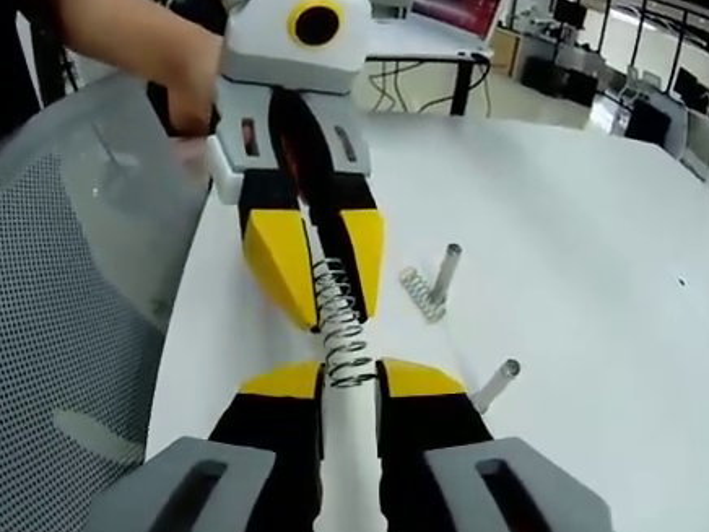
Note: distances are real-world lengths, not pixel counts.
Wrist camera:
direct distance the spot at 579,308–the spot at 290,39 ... 332 mm
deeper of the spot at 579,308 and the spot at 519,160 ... the spot at 519,160
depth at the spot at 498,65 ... 3977 mm
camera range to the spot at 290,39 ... 138 mm
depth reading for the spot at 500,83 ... 3820 mm
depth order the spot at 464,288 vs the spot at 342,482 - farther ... the spot at 464,288
